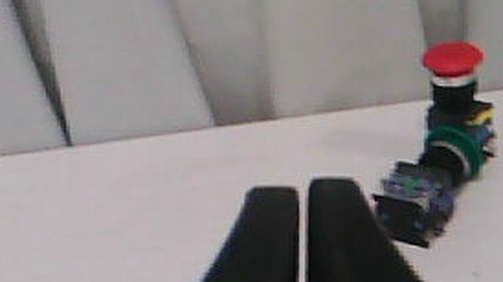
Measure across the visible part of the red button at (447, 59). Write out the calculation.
Physical size: about 3.8 cm
Edge pixels: (423, 63), (483, 55)
Size in pixels = sqrt((483 - 423)^2 + (63 - 55)^2) = 61 px
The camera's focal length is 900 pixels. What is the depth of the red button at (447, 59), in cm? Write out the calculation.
Depth = focal length * physical size / size in pixels = 900 * 3.8 / 61 = 56.1 cm
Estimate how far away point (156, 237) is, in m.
0.57
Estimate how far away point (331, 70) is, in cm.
68.0
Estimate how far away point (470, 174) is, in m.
0.56
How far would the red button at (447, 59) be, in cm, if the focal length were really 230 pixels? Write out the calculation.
Depth = focal length * physical size / size in pixels = 230 * 3.8 / 61 = 14.3 cm
